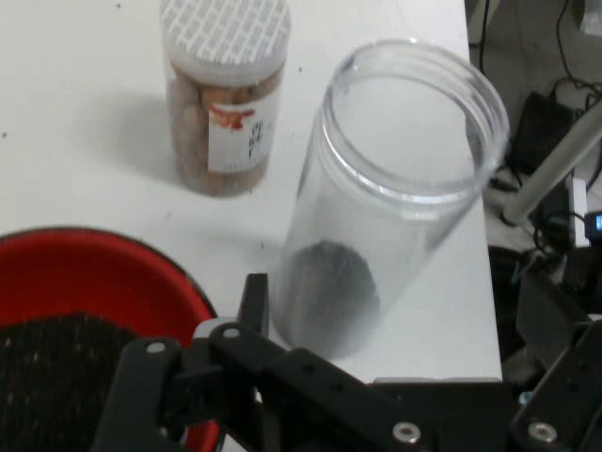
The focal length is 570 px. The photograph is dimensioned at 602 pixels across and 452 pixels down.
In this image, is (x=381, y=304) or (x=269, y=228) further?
(x=269, y=228)

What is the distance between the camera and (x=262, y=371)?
120mm

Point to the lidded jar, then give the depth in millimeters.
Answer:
(223, 104), 289 millimeters

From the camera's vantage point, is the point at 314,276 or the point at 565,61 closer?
the point at 314,276

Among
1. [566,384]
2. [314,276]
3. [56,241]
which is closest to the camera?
[566,384]

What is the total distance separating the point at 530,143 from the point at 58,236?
1.034m

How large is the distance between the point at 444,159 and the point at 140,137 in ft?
0.820

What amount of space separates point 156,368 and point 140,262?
0.163m

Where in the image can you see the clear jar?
[376, 235]

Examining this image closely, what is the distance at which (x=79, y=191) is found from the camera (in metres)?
0.354

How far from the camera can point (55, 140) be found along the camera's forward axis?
1.212ft

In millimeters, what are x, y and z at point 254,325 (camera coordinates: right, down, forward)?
(-12, 26, 149)

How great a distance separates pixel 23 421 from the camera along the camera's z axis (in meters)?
0.257

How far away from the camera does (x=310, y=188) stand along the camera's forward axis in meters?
0.215

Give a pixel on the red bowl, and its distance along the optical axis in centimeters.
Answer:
(142, 268), 27.8 centimeters

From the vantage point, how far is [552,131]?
1145 mm

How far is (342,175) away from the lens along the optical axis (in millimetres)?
188

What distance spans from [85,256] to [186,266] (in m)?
0.072

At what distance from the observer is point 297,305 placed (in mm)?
285

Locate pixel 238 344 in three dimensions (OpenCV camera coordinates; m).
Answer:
(-0.015, 0.028, 0.134)
